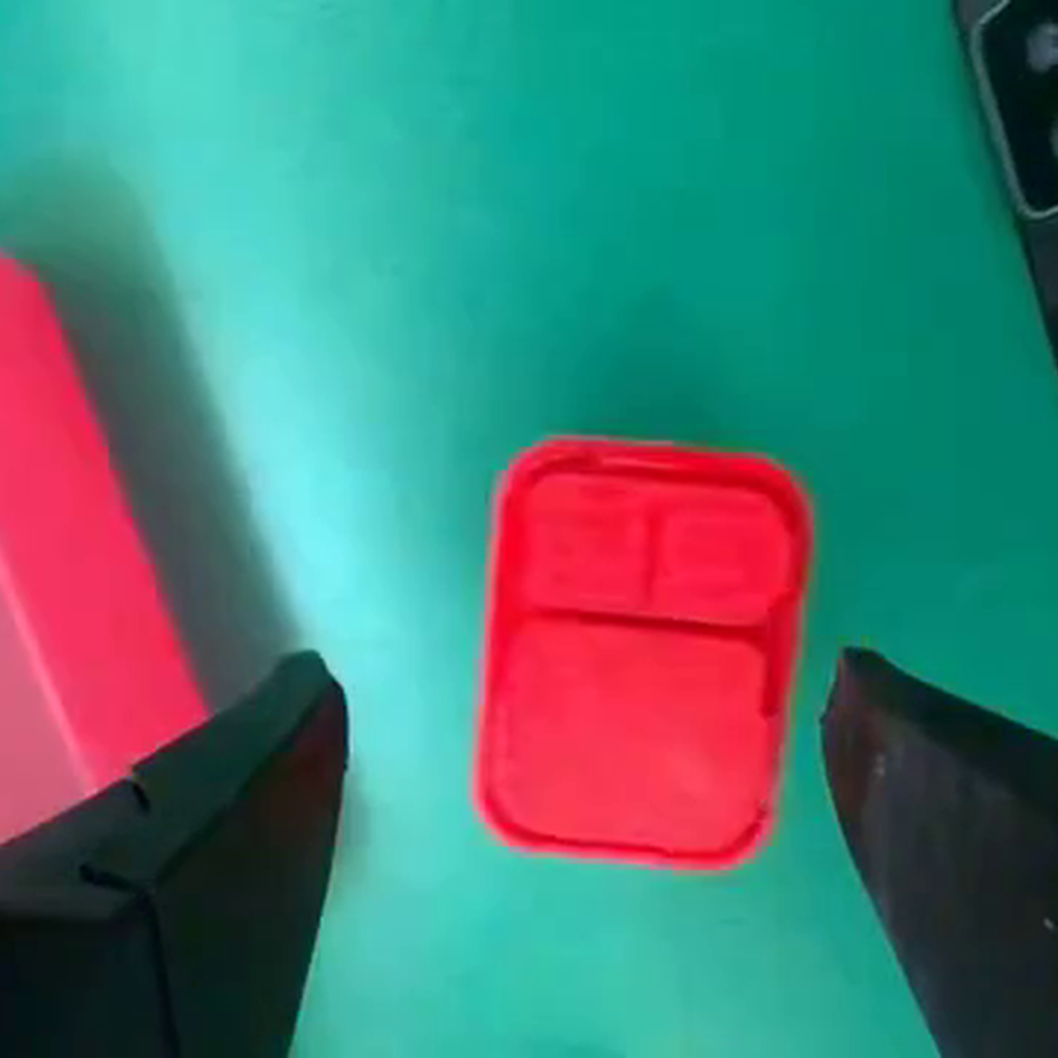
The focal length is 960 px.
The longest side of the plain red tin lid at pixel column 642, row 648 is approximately 68mm.
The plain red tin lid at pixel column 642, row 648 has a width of 48mm.
